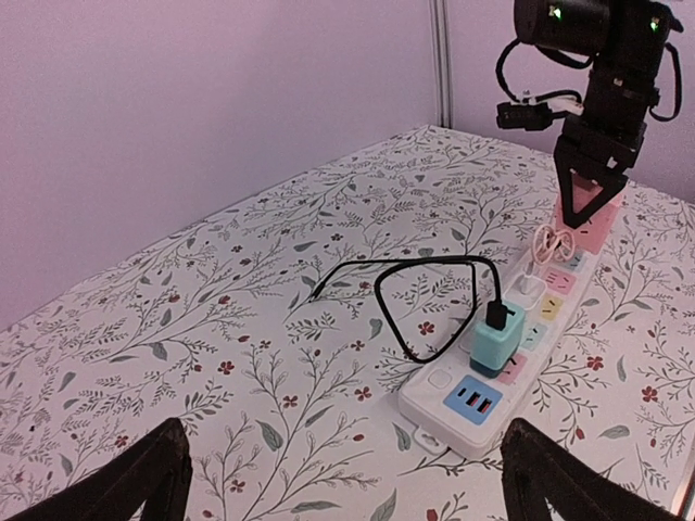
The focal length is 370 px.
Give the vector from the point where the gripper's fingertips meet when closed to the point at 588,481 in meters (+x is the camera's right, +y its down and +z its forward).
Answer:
(0.051, -0.005, -0.036)

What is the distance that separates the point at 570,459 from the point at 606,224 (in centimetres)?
28.7

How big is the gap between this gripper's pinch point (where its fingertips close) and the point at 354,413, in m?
0.20

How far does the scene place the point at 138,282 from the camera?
1.553 ft

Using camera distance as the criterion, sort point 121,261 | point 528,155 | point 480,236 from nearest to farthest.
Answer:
point 480,236, point 121,261, point 528,155

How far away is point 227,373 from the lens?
329 mm

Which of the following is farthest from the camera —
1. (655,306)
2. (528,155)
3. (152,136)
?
(528,155)

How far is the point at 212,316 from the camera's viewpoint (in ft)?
1.31

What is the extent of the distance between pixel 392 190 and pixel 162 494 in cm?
56.1

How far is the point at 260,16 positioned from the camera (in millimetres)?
518

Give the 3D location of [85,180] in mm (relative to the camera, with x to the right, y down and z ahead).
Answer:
(-381, -109, 446)

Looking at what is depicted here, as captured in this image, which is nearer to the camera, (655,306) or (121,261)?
(655,306)

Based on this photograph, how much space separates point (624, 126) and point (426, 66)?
687mm

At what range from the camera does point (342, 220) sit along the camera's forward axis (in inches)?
21.03

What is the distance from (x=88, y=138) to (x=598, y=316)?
26.79 inches

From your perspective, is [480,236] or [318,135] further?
[318,135]

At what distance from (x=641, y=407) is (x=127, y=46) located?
0.73m

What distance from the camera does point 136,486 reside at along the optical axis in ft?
0.21

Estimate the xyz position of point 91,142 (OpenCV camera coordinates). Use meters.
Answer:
(-0.364, -0.162, 0.433)

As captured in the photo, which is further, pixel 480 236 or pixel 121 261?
pixel 121 261

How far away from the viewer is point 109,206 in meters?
0.49

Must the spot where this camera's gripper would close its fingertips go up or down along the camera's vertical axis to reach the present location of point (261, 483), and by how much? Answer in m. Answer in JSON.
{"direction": "down", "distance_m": 0.119}

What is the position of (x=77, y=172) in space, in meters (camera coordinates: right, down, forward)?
(-0.388, -0.121, 0.434)

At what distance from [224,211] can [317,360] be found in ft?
1.24

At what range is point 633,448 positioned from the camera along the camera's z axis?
0.659 ft

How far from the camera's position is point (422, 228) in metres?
0.49

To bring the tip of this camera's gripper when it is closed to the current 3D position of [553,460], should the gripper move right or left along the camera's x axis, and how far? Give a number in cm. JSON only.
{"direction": "right", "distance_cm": 4.8}
